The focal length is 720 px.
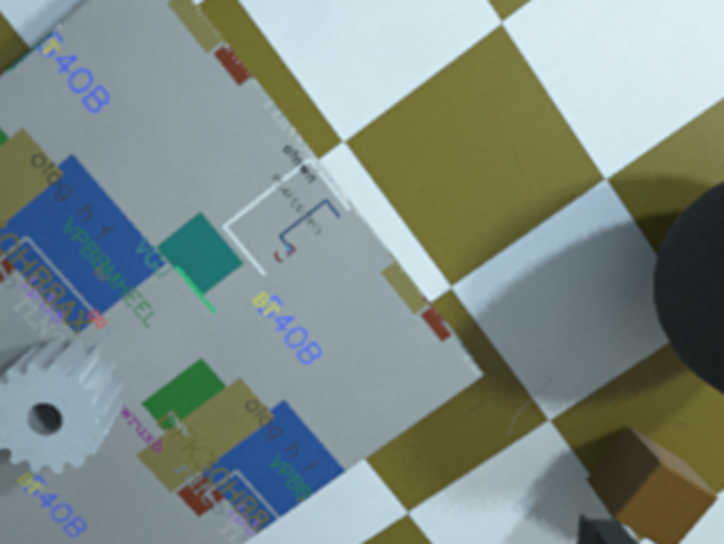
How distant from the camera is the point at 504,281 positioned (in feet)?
0.754

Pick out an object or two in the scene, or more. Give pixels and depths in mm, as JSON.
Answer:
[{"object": "book", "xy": [5, 256], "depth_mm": 203}, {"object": "cube", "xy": [650, 490], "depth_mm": 226}, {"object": "gear", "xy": [62, 385], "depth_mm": 193}]

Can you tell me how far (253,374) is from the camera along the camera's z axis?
217 millimetres

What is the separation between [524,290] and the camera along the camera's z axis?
0.231m

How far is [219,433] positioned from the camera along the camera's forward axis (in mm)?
222

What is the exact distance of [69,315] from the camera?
20.8cm

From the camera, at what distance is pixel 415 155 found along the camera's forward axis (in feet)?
0.713

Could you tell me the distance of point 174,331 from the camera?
21.2 cm

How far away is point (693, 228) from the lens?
193mm
